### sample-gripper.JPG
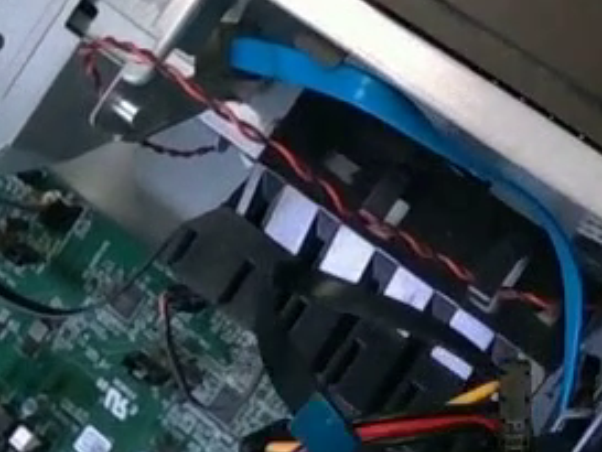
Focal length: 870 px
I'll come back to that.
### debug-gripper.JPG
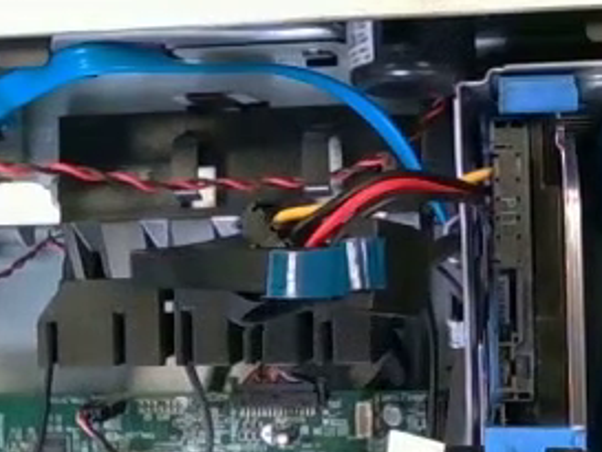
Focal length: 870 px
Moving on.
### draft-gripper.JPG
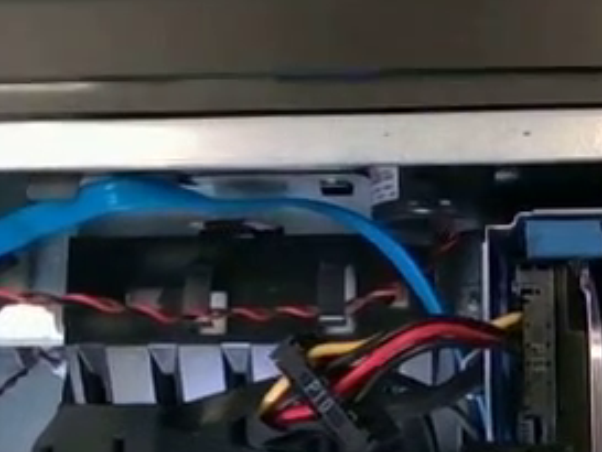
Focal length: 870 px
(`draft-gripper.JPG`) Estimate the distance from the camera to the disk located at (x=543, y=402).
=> ~17.9 centimetres
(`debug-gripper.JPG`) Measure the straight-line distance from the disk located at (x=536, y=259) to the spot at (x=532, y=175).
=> ~1.8 centimetres
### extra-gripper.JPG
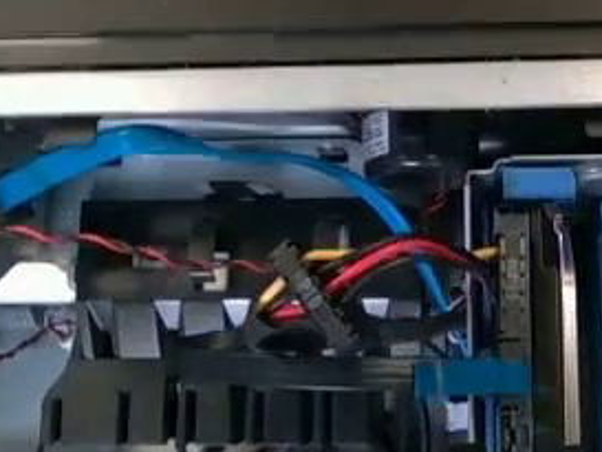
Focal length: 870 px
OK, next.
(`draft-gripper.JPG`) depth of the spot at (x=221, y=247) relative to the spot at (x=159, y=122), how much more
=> ~6.3 centimetres
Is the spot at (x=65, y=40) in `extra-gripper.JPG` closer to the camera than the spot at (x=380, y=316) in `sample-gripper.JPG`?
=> yes
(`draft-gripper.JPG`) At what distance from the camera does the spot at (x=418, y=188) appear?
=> ~19.9 centimetres
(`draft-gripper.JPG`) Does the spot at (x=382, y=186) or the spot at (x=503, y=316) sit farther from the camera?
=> the spot at (x=382, y=186)
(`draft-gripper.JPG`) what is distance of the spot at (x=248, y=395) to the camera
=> ~24.1 centimetres
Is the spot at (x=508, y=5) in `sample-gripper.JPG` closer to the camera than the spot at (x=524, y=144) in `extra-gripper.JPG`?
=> yes
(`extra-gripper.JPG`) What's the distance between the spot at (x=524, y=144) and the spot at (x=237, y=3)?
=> ~7.5 centimetres
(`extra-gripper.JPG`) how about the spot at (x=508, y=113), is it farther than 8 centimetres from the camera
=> yes
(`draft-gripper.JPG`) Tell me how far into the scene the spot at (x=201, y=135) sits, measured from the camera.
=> ~18.4 centimetres
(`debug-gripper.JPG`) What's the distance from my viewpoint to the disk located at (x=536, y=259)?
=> ~18.1 centimetres
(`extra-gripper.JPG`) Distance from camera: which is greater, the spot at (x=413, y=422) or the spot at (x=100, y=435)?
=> the spot at (x=413, y=422)
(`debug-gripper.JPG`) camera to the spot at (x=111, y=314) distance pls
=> ~26.5 centimetres
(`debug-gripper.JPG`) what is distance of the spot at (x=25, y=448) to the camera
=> ~35.5 centimetres
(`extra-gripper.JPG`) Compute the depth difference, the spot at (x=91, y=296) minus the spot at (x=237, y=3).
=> ~7.0 centimetres
